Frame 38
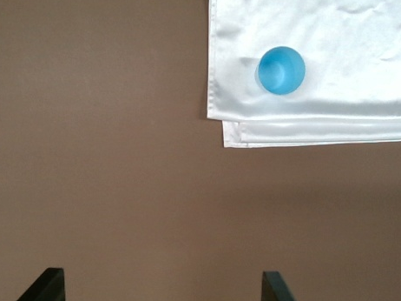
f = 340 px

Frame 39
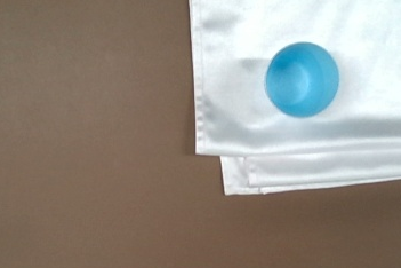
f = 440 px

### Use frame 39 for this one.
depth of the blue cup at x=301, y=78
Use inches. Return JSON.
{"value_in": 18.9}

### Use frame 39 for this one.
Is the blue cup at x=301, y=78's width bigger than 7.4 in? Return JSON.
{"value": false}

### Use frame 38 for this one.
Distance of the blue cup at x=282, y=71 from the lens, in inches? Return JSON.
{"value_in": 22.0}

